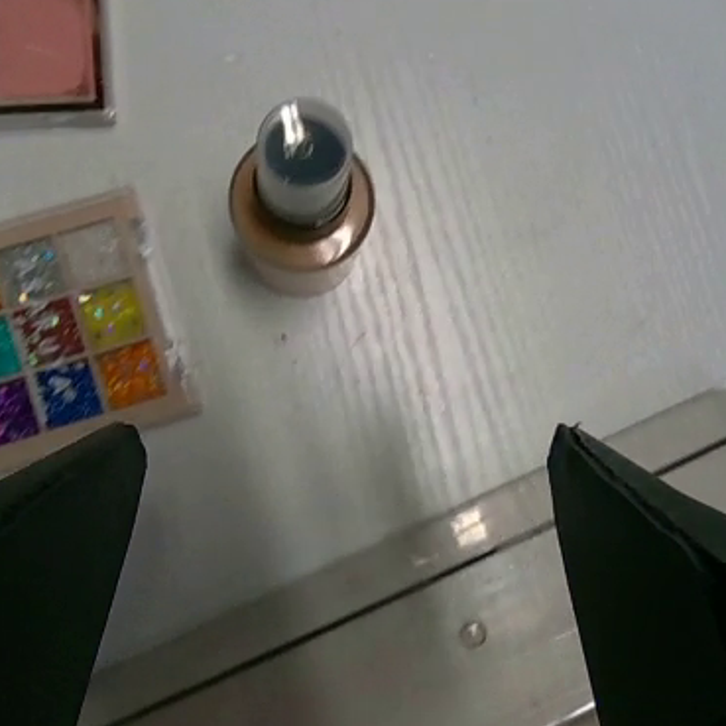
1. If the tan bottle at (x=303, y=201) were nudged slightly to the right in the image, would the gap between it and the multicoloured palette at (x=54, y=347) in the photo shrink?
no
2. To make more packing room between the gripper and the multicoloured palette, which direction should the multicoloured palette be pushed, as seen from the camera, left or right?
left
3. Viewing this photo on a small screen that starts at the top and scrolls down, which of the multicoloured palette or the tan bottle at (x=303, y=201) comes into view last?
the multicoloured palette
